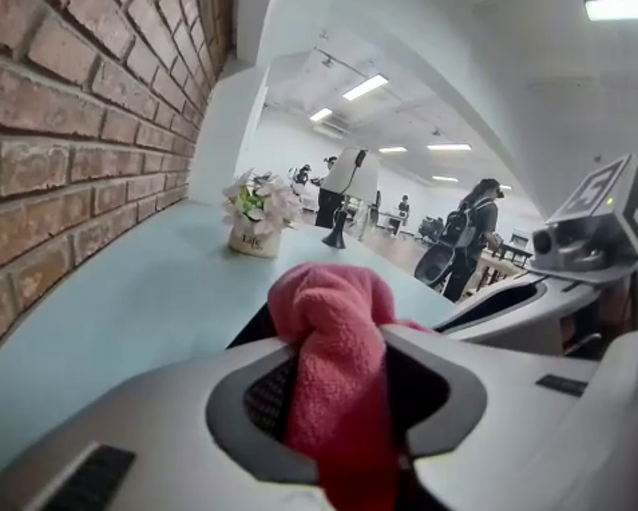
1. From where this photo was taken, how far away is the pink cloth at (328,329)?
~3.4 inches.
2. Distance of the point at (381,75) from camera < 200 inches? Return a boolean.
True
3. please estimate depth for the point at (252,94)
~28.1 inches.
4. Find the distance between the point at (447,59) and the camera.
~39.1 inches.
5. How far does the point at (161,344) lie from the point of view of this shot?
~7.1 inches.
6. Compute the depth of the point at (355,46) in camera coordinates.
~73.9 inches.
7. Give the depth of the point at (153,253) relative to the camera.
~12.6 inches.
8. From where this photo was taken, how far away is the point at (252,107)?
~29.2 inches.
